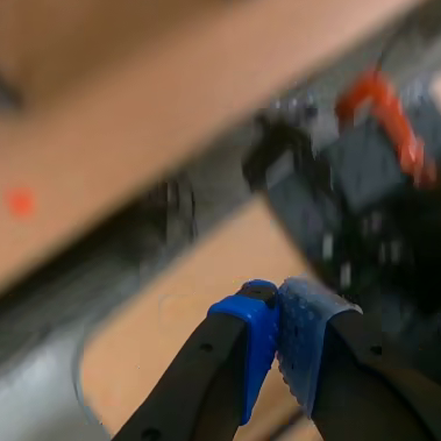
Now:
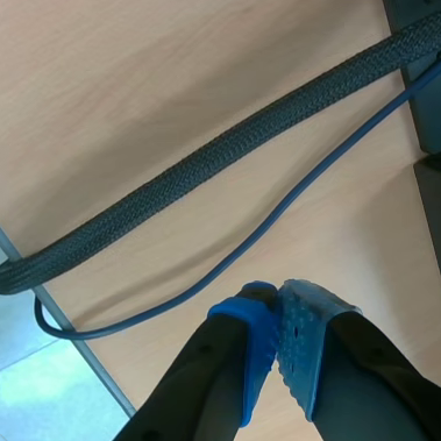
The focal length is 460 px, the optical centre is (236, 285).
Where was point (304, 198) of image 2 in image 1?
hidden
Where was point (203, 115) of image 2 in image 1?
[266, 401]
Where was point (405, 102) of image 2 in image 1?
hidden
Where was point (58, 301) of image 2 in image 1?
out of view
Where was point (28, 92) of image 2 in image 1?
hidden
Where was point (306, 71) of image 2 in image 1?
hidden
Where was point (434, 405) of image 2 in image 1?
on the gripper
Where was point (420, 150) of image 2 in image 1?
hidden
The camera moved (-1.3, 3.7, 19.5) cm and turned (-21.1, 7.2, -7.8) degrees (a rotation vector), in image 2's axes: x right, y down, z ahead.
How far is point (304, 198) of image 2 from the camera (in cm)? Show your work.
In image 1: hidden, so can't triangulate
Depth ≈ 27.3 cm
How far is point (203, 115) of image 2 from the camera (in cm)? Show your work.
In image 1: (266, 401)
Lens distortion: small
Without the rotation = (266, 401) rotated by (21.1, -7.2, 7.8) degrees = (203, 228)
Parallax in y = 228 - 115 = 113 px
Pixels from centre = 228 - 285 = -57 px
Depth = (focal length · move down - pixels from centre · move ahead) / parallax = (460 · 3.7 - (-57) · 19.5) / 113 = (1702 - (-1111.5)) / 113 = 2813.5 / 113 = 24.9 cm
